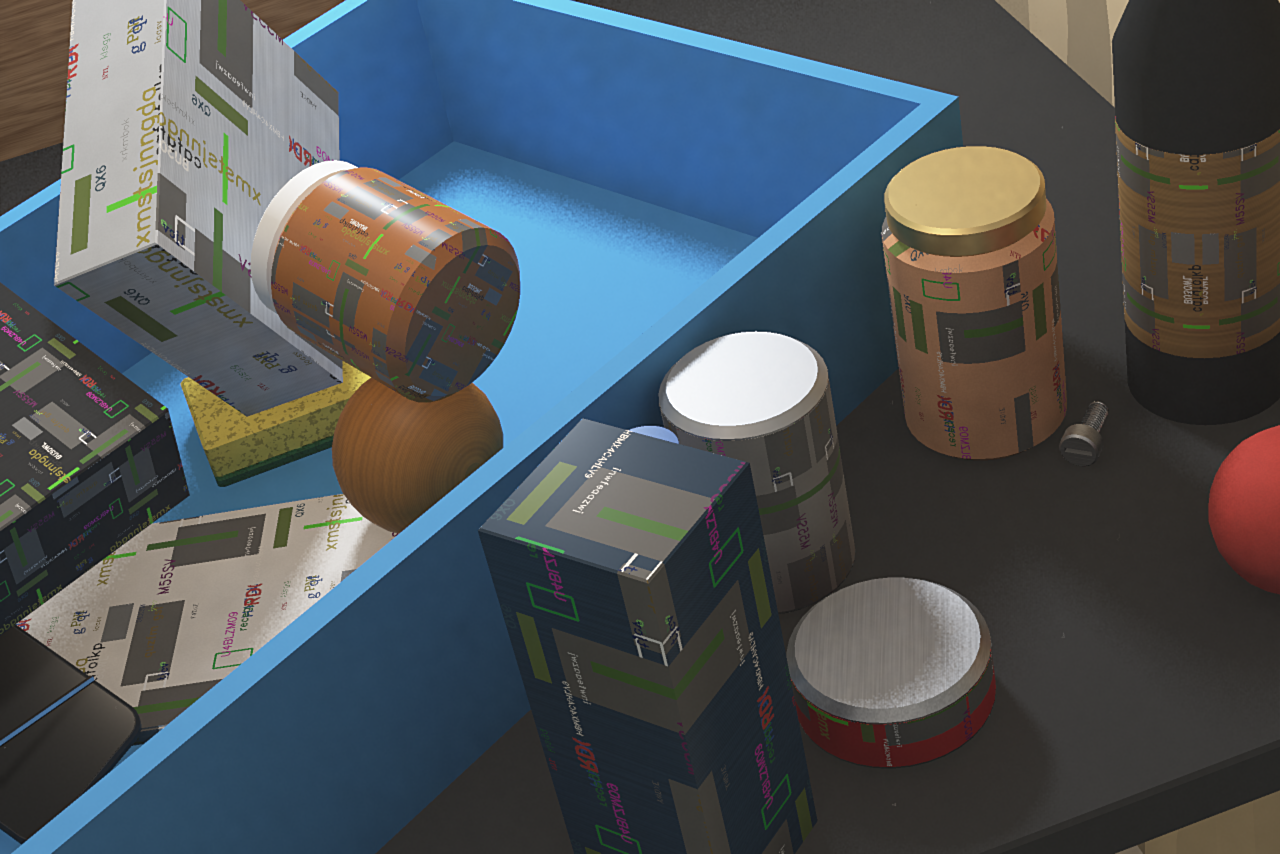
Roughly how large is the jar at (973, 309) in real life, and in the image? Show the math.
Actual span: about 14.7 cm
Edges: (962, 147), (984, 459)
Span in pixels = sqrt((984 - 962)^2 + (459 - 147)^2) = 313 px
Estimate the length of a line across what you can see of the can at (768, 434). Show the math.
Actual span: about 12.2 cm
Edges: (711, 340), (850, 568)
Span in pixels = sqrt((850 - 711)^2 + (568 - 340)^2) = 267 px
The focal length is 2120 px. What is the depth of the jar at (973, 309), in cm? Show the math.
Distance = focal length * actual span / span in pixels = 2120 * 14.7 / 313 = 99.6 cm
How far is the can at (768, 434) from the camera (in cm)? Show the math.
Distance = focal length * actual span / span in pixels = 2120 * 12.2 / 267 = 96.9 cm
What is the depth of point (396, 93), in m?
1.29
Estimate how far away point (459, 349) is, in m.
0.96
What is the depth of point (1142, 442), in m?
1.00
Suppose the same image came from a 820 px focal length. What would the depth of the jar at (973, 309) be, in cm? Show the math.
Distance = focal length * actual span / span in pixels = 820 * 14.7 / 313 = 38.5 cm
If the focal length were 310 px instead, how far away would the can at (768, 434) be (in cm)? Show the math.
Distance = focal length * actual span / span in pixels = 310 * 12.2 / 267 = 14.2 cm
